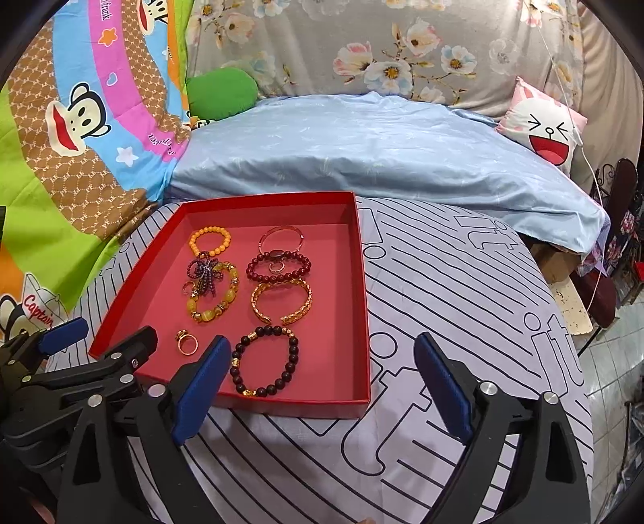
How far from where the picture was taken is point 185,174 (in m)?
0.452

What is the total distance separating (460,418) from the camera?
0.060 meters

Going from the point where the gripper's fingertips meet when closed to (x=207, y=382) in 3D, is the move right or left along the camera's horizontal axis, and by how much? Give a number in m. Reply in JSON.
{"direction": "left", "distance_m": 0.046}

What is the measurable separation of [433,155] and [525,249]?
27.3 centimetres

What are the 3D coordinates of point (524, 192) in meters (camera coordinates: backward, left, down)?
(-0.376, -0.421, -0.164)

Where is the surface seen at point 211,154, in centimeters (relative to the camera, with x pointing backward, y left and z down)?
(-47.6, 25.2, -26.2)

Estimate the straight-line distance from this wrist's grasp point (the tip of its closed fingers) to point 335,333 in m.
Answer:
0.084

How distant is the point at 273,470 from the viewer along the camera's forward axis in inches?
5.22

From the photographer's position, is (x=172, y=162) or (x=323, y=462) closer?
(x=323, y=462)

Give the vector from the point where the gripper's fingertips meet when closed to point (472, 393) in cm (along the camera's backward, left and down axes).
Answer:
(6.4, -4.9, 0.4)

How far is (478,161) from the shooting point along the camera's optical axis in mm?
439

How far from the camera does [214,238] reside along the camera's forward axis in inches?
12.42

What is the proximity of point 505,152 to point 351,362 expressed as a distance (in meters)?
0.756

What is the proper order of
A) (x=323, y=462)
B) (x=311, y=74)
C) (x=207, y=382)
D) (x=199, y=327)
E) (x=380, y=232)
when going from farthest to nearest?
(x=311, y=74), (x=380, y=232), (x=199, y=327), (x=323, y=462), (x=207, y=382)

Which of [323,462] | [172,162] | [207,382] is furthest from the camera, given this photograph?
[172,162]

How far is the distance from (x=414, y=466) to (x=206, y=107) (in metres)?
1.163

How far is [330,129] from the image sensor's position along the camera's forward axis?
22.15 inches

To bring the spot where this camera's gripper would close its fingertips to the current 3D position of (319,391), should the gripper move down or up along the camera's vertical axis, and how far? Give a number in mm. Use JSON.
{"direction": "down", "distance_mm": 55}

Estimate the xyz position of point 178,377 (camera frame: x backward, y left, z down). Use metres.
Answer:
(-0.075, 0.053, 0.039)

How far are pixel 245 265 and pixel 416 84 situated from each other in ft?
3.748

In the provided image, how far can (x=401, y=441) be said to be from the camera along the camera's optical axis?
5.62 inches

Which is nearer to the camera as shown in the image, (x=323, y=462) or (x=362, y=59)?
(x=323, y=462)

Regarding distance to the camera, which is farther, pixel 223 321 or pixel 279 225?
pixel 279 225

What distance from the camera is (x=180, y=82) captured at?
632 mm

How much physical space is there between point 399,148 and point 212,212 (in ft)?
1.263

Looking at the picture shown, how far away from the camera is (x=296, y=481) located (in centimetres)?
12.7

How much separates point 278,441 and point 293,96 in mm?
1263
